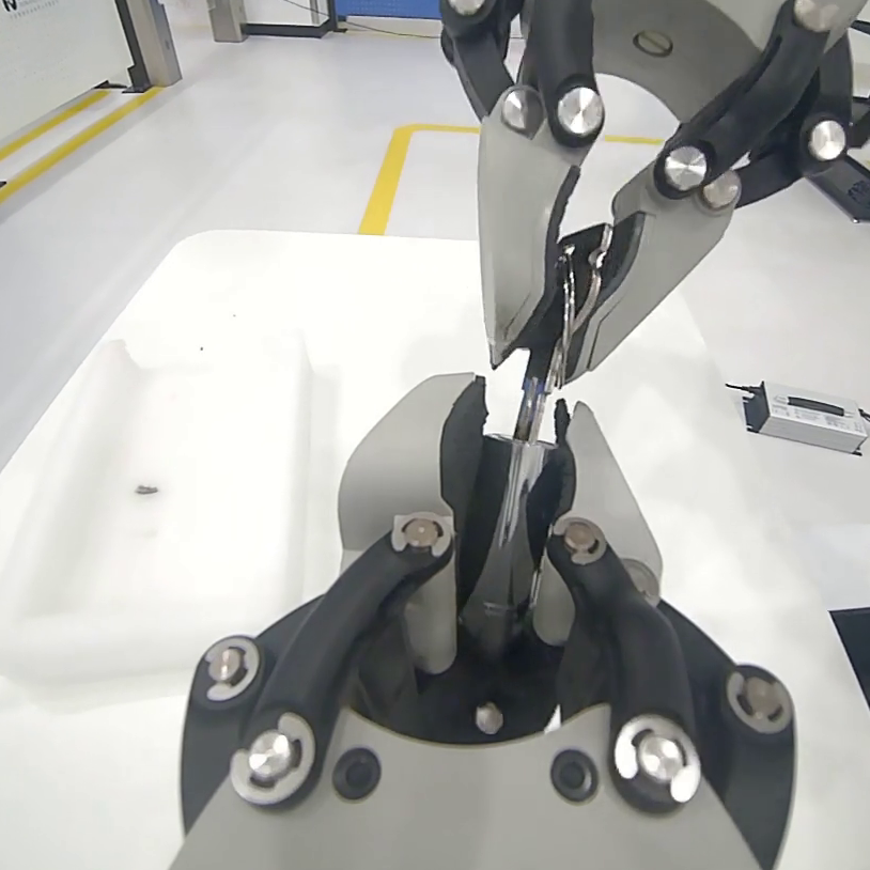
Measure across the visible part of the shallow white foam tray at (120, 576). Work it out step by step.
Real size ≈ 16.9 cm
Edge pixels: (29, 504), (302, 516)
Apparent size = √((302 − 29)² + (516 − 504)²) = 273 px
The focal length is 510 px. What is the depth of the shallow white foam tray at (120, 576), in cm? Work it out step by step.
Distance = focal length × real size / apparent size = 510 × 16.9 / 273 = 31.6 cm
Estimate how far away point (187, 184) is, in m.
2.149
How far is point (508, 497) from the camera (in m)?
0.108
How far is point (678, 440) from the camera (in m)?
0.432
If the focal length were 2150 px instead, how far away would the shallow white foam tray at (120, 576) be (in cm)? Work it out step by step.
Distance = focal length × real size / apparent size = 2150 × 16.9 / 273 = 133.1 cm
